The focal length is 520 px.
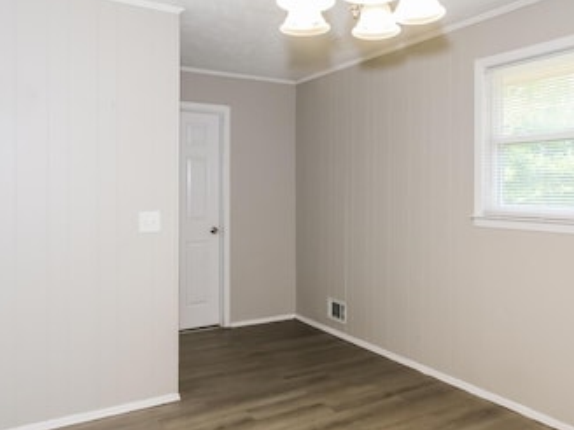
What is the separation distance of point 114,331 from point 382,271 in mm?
2095

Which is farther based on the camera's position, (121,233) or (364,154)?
(364,154)

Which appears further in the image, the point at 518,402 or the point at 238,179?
the point at 238,179

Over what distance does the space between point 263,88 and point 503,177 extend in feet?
9.22

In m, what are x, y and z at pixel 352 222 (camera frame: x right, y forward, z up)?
(0.60, 4.57, -0.06)

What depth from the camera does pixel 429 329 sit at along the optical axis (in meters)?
3.78

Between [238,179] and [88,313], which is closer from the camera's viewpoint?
[88,313]

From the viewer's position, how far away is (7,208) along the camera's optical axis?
291 centimetres

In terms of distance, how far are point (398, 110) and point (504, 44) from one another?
104 cm

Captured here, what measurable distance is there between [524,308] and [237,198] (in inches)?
118

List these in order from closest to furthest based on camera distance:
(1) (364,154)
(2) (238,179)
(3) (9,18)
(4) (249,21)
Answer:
(3) (9,18), (4) (249,21), (1) (364,154), (2) (238,179)

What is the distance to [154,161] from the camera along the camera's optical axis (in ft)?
10.7

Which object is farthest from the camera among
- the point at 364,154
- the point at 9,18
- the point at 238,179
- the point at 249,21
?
the point at 238,179

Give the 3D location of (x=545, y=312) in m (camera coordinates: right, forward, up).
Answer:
(1.52, 2.94, -0.57)

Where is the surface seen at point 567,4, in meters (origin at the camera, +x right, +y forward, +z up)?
(1.58, 2.72, 1.18)

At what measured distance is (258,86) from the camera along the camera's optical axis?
206 inches

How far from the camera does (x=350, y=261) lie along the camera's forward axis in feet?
15.1

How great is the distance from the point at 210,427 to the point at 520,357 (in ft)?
6.20

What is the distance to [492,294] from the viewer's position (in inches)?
128

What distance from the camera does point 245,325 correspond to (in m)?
5.24

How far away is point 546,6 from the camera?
283 cm

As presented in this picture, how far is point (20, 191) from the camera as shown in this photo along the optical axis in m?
2.93

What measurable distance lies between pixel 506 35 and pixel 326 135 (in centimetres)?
211
